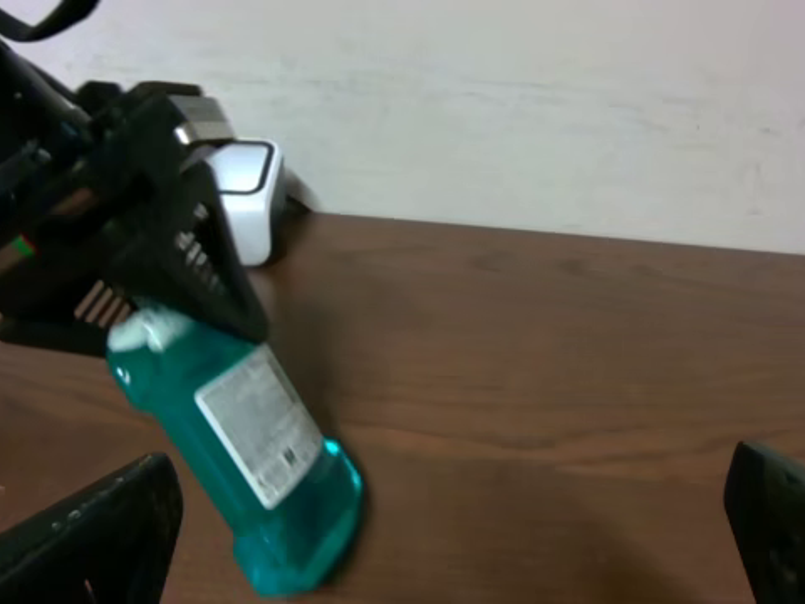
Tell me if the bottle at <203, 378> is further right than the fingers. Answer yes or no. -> No
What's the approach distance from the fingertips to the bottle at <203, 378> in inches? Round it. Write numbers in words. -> Four inches
